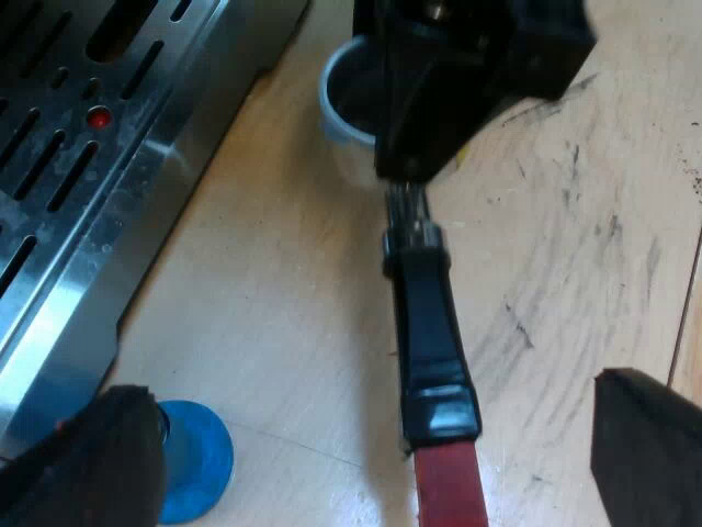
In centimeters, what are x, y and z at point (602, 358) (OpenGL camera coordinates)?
(11.4, -3.7, -31.4)

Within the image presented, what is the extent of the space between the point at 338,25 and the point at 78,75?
15.7cm

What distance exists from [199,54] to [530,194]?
0.18 meters

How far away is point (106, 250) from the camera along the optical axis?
0.27 m

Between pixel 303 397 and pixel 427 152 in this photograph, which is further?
pixel 303 397

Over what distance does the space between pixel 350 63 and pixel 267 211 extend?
102 millimetres

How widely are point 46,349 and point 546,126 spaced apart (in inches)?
10.71

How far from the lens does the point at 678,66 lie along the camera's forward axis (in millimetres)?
388

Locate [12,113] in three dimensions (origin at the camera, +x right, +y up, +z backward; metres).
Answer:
(-0.149, 0.072, -0.289)

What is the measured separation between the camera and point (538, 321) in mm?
320

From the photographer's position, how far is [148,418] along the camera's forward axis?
0.11 m

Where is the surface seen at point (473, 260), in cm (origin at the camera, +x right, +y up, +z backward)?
(5.7, 1.0, -33.2)

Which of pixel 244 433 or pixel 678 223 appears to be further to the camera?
pixel 678 223

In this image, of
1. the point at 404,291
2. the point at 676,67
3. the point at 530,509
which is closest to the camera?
the point at 404,291

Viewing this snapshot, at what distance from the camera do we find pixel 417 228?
0.24 meters

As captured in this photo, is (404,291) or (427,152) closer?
(427,152)

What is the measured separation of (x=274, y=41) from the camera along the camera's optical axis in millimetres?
360

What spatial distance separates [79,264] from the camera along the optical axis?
0.867 ft

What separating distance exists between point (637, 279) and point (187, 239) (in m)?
0.22

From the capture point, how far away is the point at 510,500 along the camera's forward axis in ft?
0.94

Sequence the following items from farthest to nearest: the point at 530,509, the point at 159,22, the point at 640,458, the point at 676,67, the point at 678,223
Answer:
the point at 676,67, the point at 678,223, the point at 159,22, the point at 530,509, the point at 640,458

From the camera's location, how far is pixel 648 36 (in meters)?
0.40

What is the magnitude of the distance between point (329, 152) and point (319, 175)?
15mm
